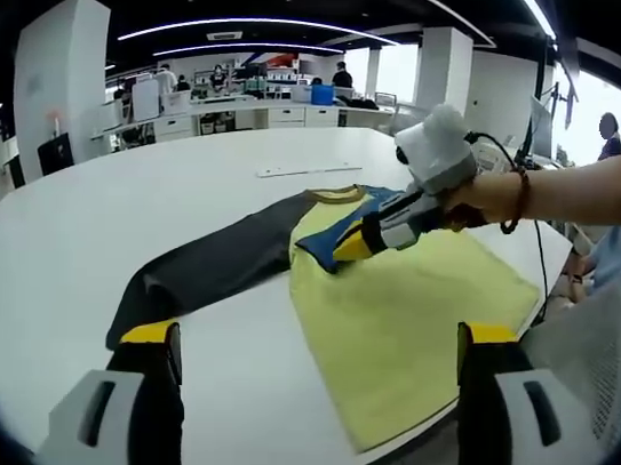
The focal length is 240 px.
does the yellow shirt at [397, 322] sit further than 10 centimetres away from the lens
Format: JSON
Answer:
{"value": true}
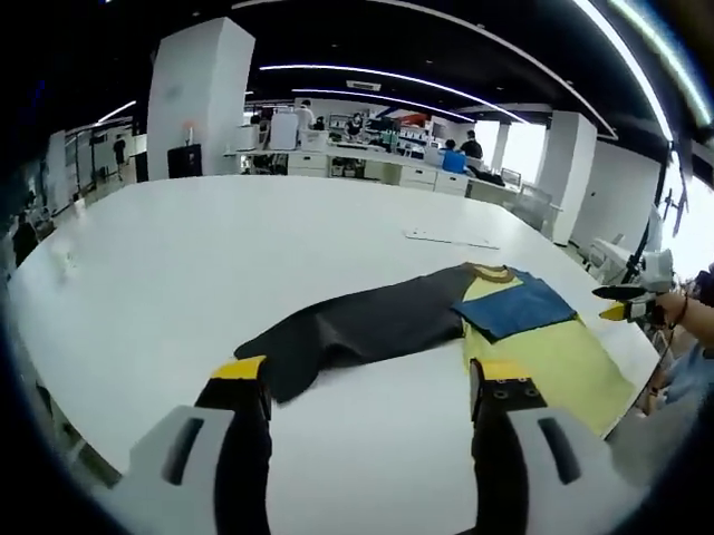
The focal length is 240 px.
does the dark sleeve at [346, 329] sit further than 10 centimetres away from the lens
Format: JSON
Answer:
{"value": true}
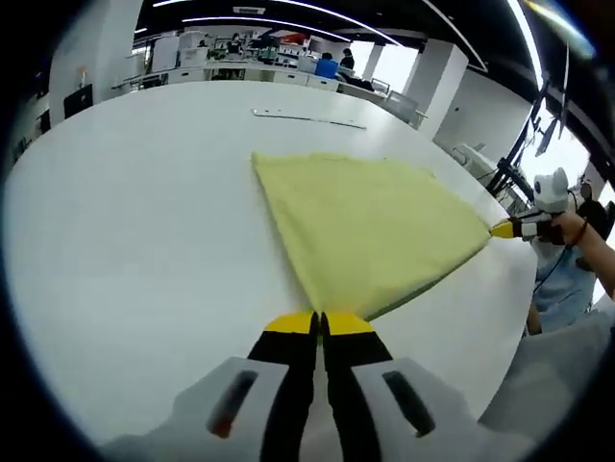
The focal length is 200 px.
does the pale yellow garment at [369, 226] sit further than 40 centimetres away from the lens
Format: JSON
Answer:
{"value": false}
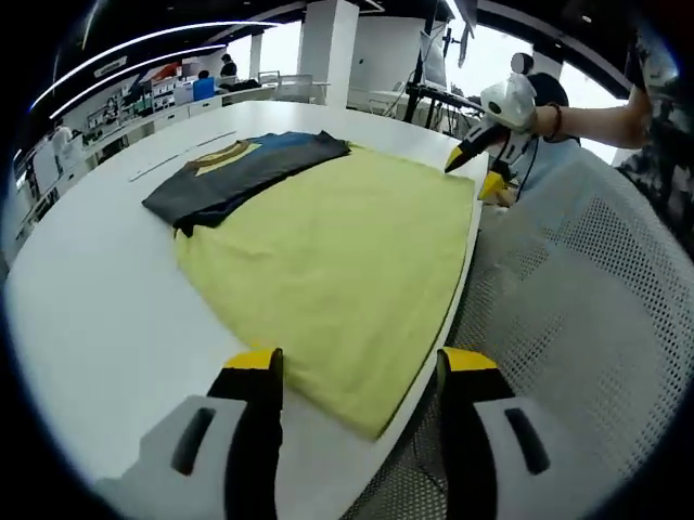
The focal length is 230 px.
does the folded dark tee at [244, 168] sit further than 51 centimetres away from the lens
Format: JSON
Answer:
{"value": false}
